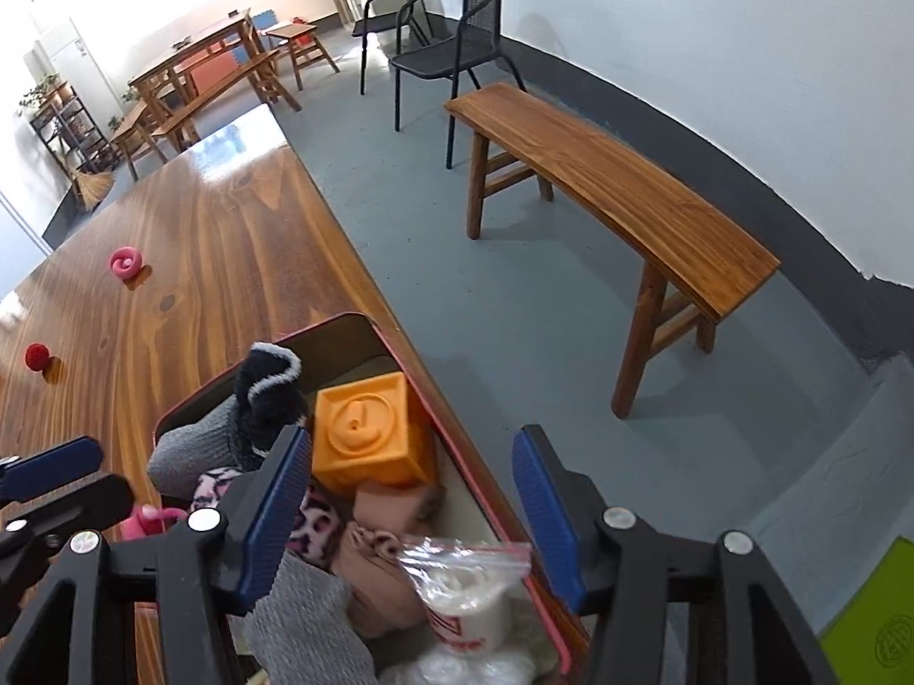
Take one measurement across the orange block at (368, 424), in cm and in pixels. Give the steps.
Physical size: about 5.7 cm
Endpoints: (363, 380), (376, 481)
Apparent size = sqrt((376 - 363)^2 + (481 - 380)^2) = 102 px
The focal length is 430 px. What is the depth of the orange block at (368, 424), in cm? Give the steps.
Depth = focal length * physical size / apparent size = 430 * 5.7 / 102 = 24.0 cm
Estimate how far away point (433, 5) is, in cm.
261.4
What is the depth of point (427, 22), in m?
2.787
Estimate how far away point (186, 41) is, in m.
2.560
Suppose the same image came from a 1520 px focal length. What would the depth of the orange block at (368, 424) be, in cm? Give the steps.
Depth = focal length * physical size / apparent size = 1520 * 5.7 / 102 = 84.9 cm
